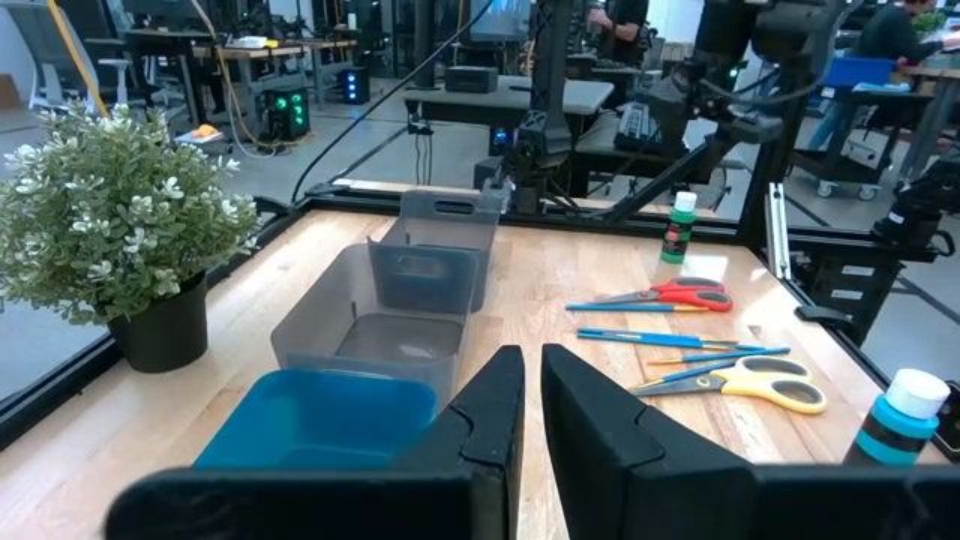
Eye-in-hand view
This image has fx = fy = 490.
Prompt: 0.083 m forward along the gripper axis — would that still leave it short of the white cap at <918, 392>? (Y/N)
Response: Y

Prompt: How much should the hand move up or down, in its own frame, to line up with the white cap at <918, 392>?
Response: down: 0.122 m

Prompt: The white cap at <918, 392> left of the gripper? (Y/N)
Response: N

